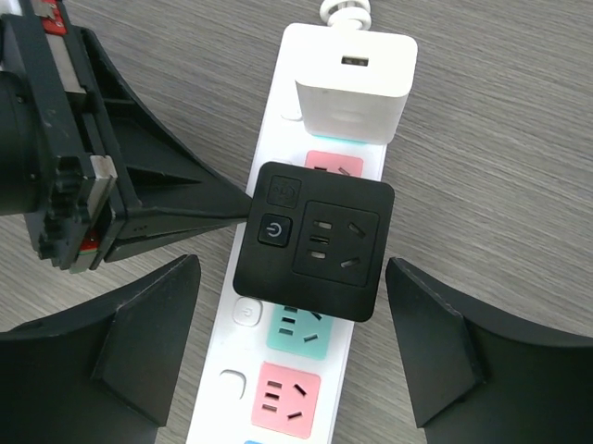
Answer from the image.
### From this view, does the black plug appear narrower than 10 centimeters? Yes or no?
yes

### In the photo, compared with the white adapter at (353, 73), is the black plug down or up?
down

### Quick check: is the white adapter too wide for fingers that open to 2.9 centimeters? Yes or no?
yes

